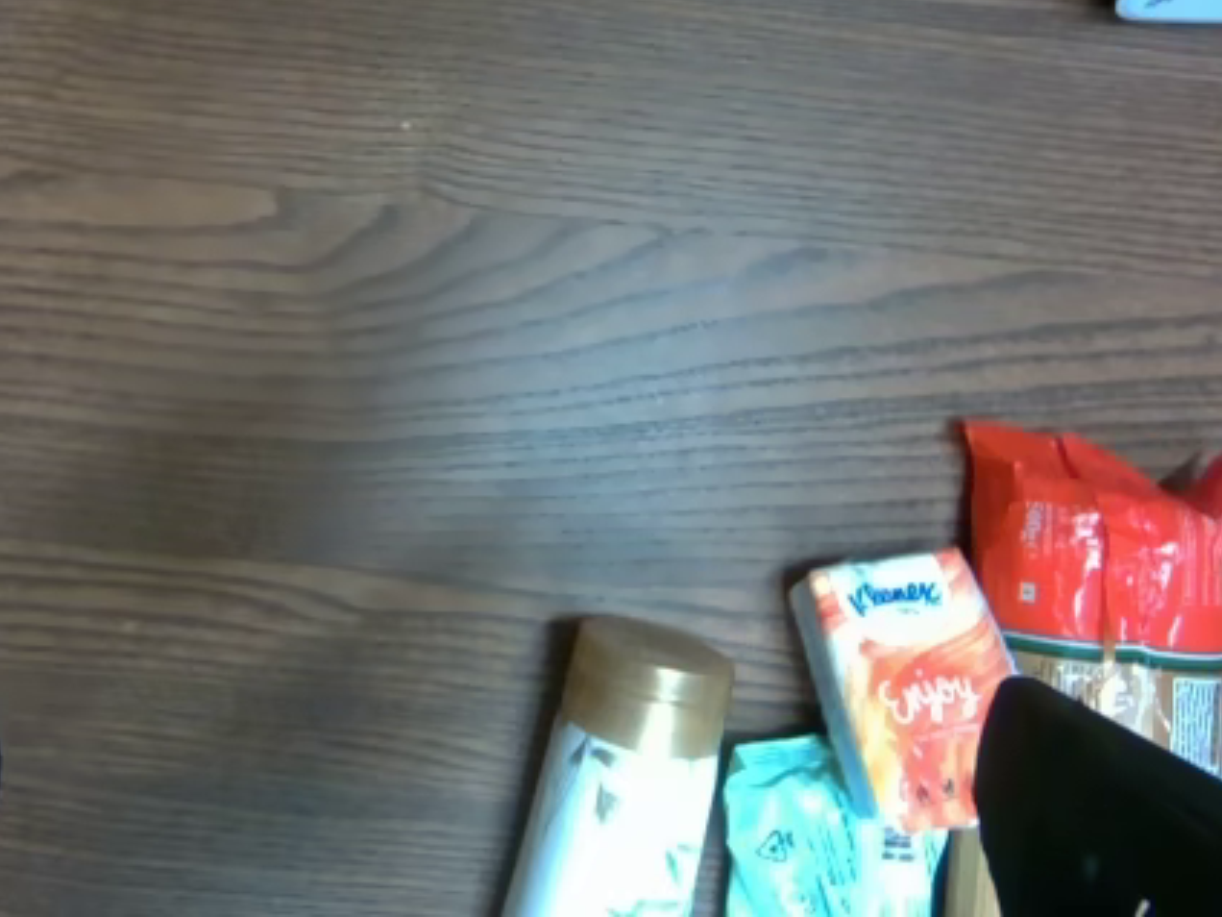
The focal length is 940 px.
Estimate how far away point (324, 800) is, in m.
0.301
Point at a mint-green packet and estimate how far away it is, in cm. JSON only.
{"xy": [825, 863], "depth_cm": 28.0}
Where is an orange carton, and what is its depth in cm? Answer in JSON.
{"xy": [903, 638], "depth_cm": 27.9}
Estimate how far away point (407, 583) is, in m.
0.306
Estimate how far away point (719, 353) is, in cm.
31.5
